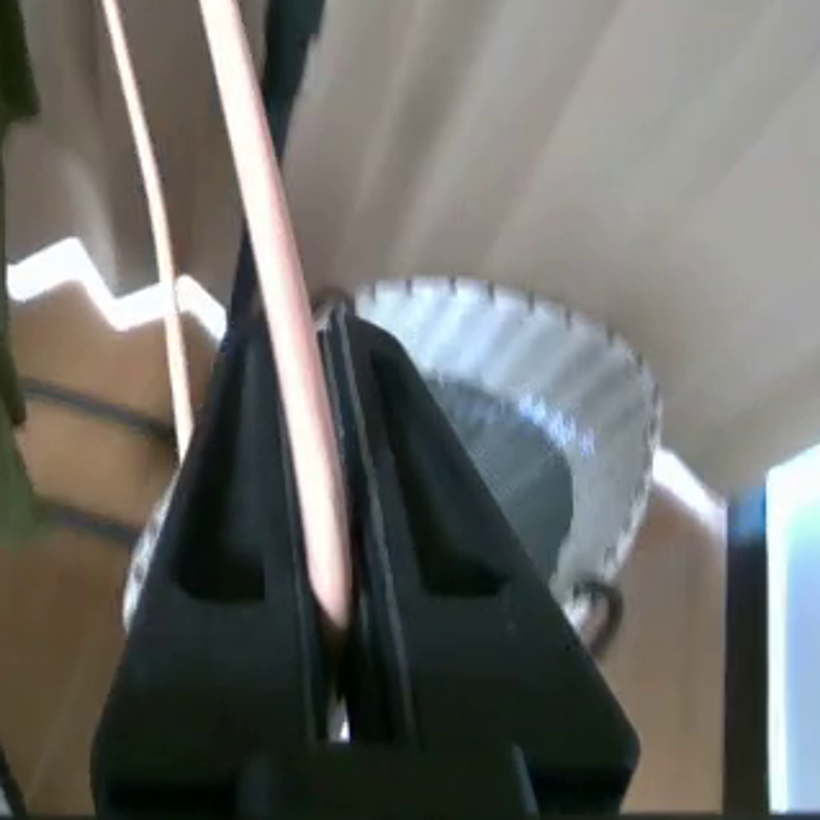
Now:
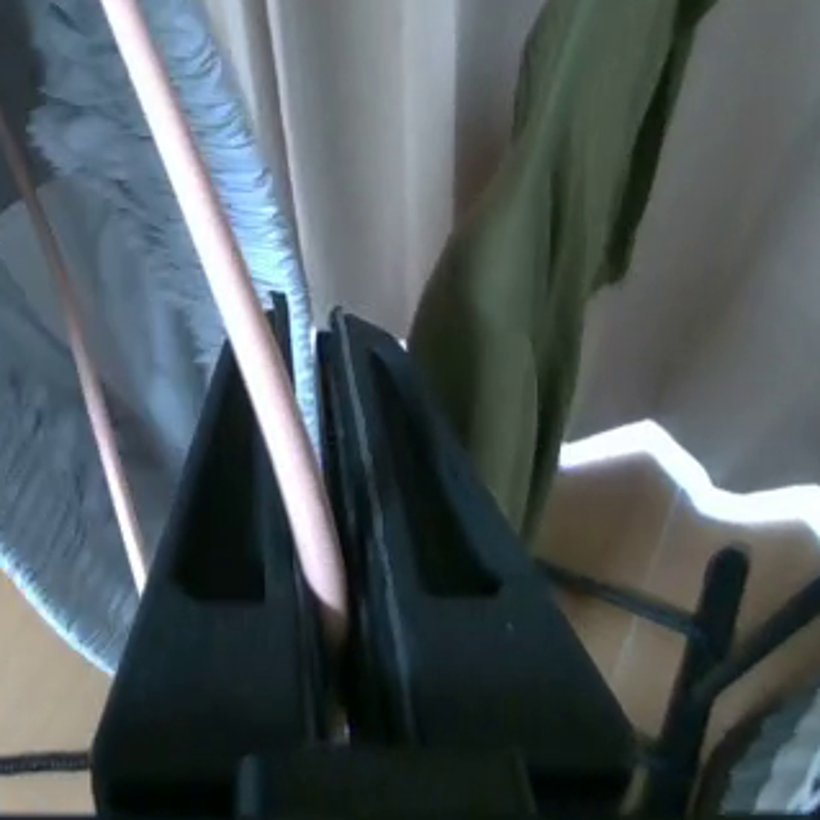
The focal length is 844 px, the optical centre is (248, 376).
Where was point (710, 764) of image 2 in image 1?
hidden
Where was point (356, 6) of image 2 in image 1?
out of view
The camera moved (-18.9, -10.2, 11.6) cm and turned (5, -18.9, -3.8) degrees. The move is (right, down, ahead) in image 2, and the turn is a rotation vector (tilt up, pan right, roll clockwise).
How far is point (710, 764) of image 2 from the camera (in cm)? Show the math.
In image 1: hidden, so can't triangulate
Depth by eye ≈ 87.1 cm
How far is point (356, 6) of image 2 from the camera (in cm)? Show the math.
In image 1: out of view, so can't triangulate
Depth by eye ≈ 71.2 cm
